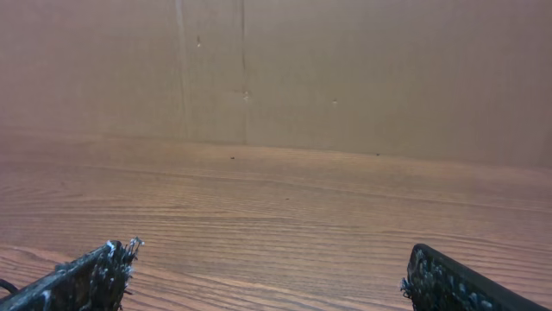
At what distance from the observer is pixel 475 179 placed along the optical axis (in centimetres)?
51.5

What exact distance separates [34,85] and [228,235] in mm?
699

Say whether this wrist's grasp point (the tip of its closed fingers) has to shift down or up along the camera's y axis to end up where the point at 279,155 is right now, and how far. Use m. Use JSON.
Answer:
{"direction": "up", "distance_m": 0.033}

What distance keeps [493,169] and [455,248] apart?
0.967 ft

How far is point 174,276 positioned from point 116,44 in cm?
54.6

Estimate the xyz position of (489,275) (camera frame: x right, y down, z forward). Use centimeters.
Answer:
(24.8, 13.9, 31.9)

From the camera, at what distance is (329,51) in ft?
1.806

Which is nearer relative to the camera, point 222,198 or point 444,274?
point 444,274

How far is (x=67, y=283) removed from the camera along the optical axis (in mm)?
65

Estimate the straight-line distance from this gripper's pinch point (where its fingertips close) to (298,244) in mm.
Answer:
282

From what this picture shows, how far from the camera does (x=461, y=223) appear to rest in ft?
1.317

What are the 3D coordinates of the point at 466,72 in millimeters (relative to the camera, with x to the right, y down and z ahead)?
(362, -154, 521)

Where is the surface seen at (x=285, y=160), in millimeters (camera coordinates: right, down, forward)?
(24, 13, 584)

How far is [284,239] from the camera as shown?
0.371 m

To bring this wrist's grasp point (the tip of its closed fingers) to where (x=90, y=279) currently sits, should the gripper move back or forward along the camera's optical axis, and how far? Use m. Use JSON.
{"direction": "back", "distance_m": 0.024}

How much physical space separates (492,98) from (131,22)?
0.749m

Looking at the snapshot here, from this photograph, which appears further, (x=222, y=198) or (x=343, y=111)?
(x=343, y=111)

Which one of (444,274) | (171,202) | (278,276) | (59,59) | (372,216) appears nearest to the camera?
(444,274)

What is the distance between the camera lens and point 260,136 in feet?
2.129

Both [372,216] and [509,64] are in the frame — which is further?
[509,64]

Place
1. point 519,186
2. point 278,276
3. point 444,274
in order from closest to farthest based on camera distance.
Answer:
point 444,274, point 278,276, point 519,186

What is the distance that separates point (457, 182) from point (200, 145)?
53.2 centimetres

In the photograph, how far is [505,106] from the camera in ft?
1.746

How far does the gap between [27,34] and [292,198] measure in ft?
2.398

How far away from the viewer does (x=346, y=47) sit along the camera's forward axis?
0.542 m

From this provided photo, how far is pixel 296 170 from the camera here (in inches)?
21.43

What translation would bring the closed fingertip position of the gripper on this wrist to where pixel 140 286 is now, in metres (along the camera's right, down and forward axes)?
(-0.146, 0.110, 0.210)
